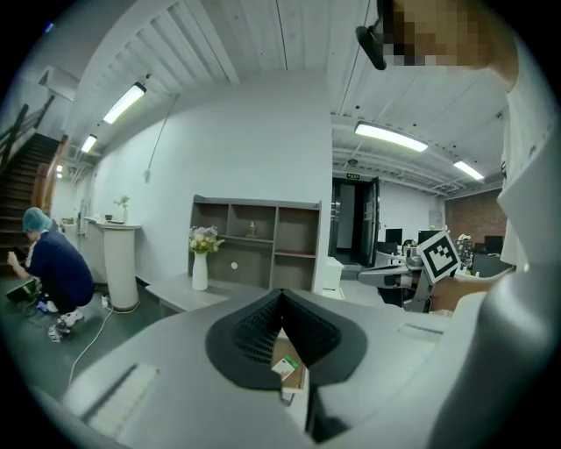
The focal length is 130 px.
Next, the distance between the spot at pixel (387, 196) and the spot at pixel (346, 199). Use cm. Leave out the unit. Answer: 112
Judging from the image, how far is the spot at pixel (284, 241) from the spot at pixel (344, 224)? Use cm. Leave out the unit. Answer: 307
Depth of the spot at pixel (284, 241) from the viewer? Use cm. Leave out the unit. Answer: 86
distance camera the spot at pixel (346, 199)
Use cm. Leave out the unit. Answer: 341
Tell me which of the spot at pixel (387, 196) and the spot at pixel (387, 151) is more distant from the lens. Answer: spot at pixel (387, 196)
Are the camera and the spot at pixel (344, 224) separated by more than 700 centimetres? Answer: No
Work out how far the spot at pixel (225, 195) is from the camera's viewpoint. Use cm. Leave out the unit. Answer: 93
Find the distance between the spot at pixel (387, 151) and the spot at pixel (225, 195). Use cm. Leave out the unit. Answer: 292
